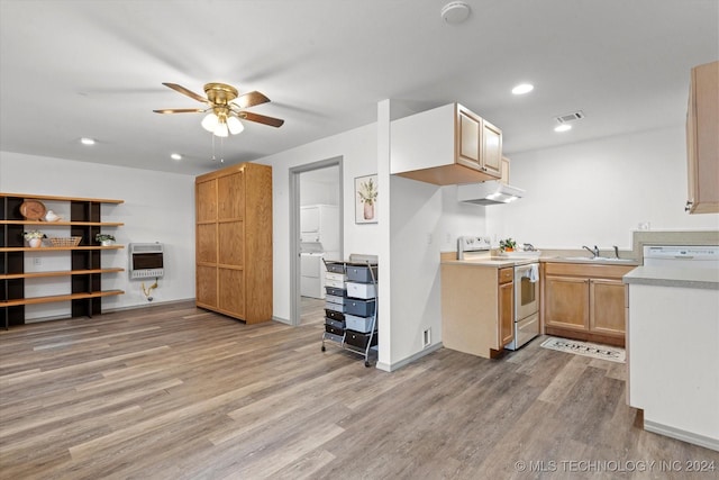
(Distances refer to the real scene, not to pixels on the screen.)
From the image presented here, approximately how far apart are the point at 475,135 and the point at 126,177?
19.1ft

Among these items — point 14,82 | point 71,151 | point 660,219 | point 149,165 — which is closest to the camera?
point 14,82

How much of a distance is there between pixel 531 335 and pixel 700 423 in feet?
6.51

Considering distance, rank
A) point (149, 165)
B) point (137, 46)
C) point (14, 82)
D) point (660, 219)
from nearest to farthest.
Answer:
point (137, 46) < point (14, 82) < point (660, 219) < point (149, 165)

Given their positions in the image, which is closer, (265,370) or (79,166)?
(265,370)

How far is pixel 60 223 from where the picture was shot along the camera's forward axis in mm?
5031

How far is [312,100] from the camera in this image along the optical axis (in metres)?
3.14

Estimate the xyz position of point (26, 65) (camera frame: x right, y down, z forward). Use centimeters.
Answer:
(-237, -124, 247)

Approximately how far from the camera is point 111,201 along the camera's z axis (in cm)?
551

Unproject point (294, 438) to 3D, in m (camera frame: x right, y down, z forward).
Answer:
(-0.39, 1.20, 2.09)

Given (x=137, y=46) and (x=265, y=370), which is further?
(x=265, y=370)

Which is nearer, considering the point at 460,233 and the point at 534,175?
the point at 460,233

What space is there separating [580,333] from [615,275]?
767mm

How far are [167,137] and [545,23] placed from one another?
13.3 ft

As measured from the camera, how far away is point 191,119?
3.61m

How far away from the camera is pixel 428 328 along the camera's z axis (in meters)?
3.60

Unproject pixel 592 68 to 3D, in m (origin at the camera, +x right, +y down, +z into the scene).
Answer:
(1.73, -1.28, 2.57)

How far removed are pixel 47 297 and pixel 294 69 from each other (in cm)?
529

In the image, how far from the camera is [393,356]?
317 centimetres

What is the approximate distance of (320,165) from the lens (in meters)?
4.44

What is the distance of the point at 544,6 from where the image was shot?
1882 mm

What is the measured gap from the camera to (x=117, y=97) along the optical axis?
3.03 m

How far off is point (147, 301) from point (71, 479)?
498 cm
